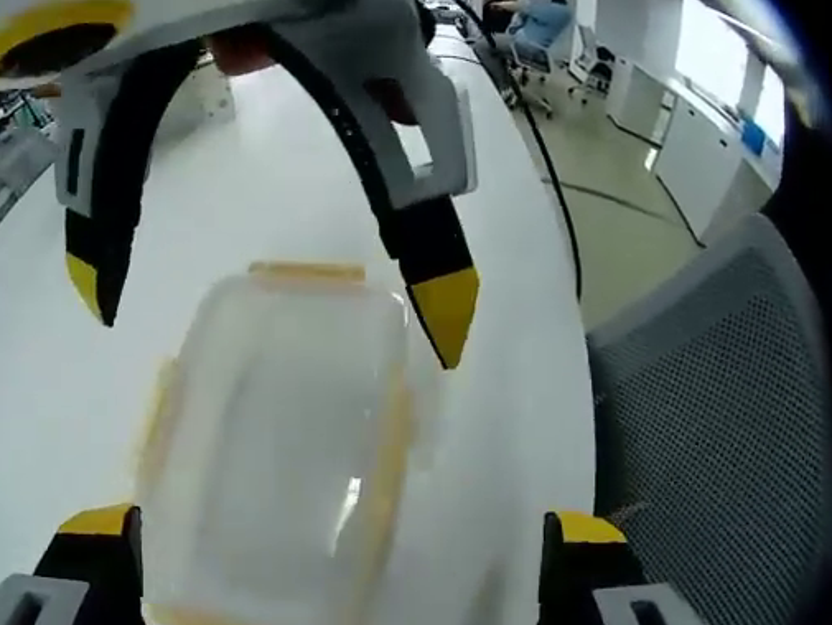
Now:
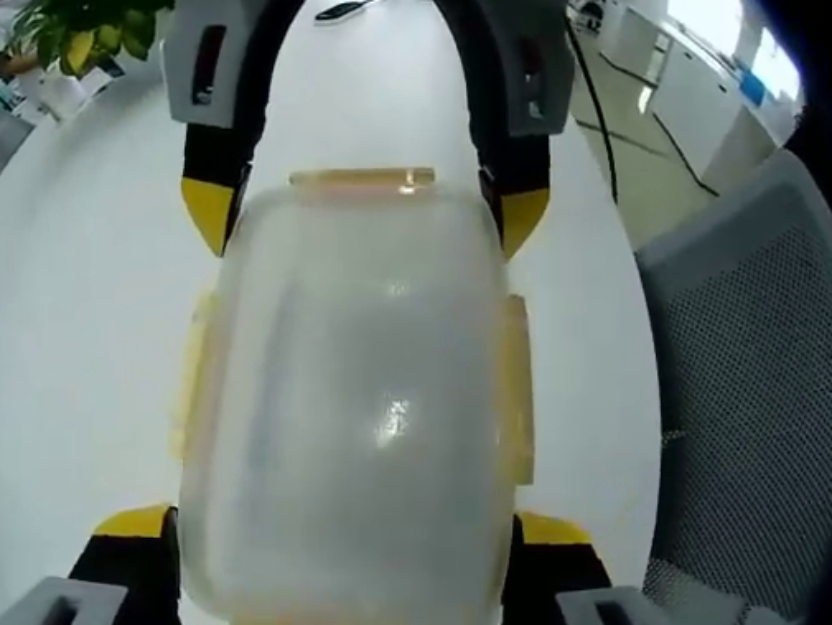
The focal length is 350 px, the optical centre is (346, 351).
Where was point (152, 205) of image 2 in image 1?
[148, 269]
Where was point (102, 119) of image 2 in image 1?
hidden
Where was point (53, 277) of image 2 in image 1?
[58, 318]
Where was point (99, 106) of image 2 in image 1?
hidden
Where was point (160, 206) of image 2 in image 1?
[155, 272]
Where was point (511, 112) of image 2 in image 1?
moved
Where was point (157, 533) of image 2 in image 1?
on the gripper
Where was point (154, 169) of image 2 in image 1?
[154, 232]
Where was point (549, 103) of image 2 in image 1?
moved
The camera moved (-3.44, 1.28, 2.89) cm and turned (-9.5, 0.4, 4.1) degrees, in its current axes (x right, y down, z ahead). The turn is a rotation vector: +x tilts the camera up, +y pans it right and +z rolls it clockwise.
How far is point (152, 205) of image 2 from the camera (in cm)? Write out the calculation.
Same point in image 1: (148, 269)
Lens distortion: too large to triangulate
Depth ≈ 25.2 cm
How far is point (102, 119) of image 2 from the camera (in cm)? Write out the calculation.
Same point in image 1: hidden, so can't triangulate
Depth ≈ 37.2 cm
